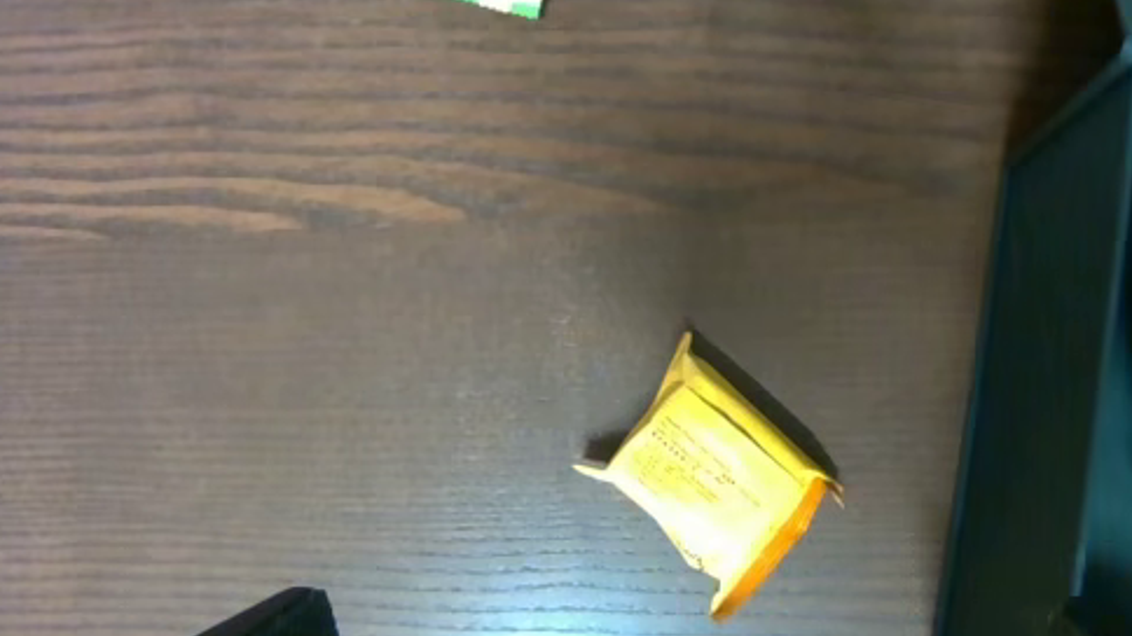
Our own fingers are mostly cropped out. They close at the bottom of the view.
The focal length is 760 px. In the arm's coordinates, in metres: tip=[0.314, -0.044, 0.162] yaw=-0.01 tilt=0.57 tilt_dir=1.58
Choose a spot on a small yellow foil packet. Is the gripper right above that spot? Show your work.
Small yellow foil packet: pixel (709, 468)
Going straight down, the gripper lands at: (681, 521)
Offset right in the picture ≈ 0.009 m
Offset up in the picture ≈ 0.017 m
Picture right, in the arm's axes = (cos(yaw), sin(yaw)) = (cos(-0.01), sin(-0.01)) = (1.000, -0.010)
Picture up, in the arm's axes = (-sin(yaw), cos(yaw)) = (0.010, 1.000)
Move = offset right × picture right + offset up × picture up = 0.009 × (1.000, -0.010) + 0.017 × (0.010, 1.000) = (0.009, 0.017) m
Goal = tip + move = (0.314, -0.044) + (0.009, 0.017) = (0.323, -0.027) m
Length of the move = √(0.009² + 0.017²) = 0.019 m
Lined up (within 0.02 m)? 0.019 < 0.02, so yes
